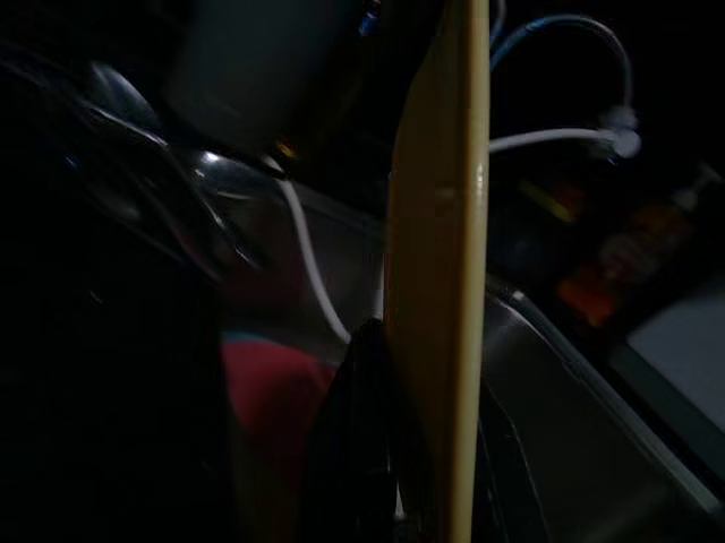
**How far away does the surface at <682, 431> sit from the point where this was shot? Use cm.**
55.5

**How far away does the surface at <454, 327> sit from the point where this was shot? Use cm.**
6.0

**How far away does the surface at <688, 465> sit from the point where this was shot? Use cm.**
50.5

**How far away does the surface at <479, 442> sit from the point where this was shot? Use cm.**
7.0

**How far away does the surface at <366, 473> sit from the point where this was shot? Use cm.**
6.7

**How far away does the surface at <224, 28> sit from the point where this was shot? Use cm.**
38.9

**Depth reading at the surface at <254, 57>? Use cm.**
39.3

